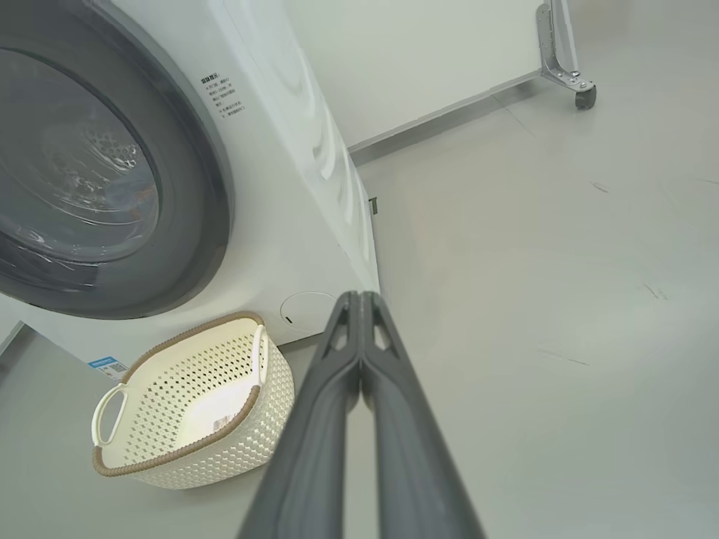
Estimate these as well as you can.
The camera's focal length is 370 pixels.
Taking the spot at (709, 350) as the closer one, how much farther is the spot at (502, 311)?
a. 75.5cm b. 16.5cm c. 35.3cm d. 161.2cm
b.
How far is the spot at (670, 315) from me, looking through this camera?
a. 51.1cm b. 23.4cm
a.
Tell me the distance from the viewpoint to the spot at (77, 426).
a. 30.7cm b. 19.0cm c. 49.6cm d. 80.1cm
d.
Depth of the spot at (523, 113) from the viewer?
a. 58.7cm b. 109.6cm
b.
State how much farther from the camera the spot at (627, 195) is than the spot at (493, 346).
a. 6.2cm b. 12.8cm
b.
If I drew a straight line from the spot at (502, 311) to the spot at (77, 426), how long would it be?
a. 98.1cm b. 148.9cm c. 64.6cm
a.
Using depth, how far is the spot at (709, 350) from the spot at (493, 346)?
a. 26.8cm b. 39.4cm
a.
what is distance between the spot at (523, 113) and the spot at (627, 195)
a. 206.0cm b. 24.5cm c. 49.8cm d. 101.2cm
c.
